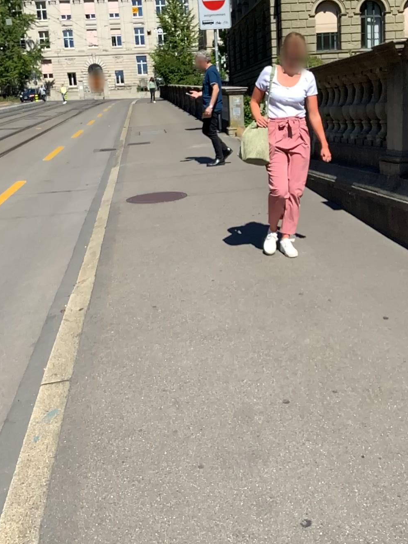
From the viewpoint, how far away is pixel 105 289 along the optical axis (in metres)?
4.53

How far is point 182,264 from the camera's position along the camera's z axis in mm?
4940

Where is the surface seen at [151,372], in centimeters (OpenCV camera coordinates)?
(-25, 49, 324)

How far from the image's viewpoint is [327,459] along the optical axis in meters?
2.41

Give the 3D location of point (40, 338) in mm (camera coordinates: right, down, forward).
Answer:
(-915, 372, 3753)

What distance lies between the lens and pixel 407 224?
15.8ft

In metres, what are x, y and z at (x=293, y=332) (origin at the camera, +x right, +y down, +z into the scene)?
(0.48, 0.33, 3.57)

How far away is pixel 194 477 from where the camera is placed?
239 cm

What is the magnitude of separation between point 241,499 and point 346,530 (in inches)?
14.4

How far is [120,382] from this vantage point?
3184 millimetres

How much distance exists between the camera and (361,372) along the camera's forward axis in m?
3.03

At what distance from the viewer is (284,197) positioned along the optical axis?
4899mm

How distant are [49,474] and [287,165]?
300 cm

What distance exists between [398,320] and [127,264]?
220 centimetres

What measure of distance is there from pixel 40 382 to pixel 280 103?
8.79ft

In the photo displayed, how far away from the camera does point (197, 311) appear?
13.2 feet
